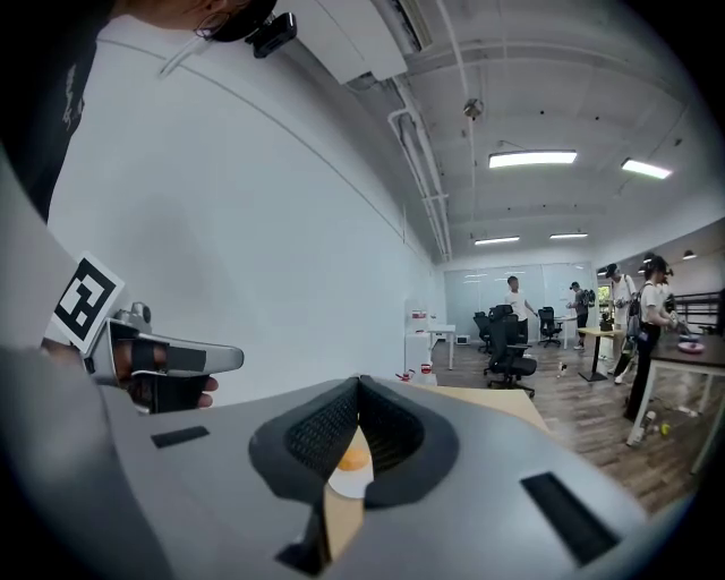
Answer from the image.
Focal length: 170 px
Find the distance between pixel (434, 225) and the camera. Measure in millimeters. About 2778 mm.
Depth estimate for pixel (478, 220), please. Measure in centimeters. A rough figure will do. About 384 cm.
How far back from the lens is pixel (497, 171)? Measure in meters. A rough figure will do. About 2.17 m.
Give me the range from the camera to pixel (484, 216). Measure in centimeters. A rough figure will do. About 361 cm.
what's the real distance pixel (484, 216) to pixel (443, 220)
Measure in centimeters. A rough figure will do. About 213 cm.
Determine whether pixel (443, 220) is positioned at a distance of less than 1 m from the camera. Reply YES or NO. NO.
